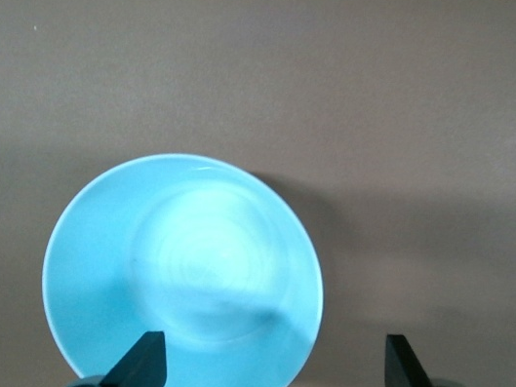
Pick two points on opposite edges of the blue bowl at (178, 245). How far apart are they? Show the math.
Real size ≈ 12.0 cm
Opposite edges: (64, 210), (303, 363)
Size in the image = √((303 - 64)² + (363 - 210)²) = 284 px
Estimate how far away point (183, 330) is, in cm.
19.9
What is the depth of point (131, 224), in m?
0.18
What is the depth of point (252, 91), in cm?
18.8
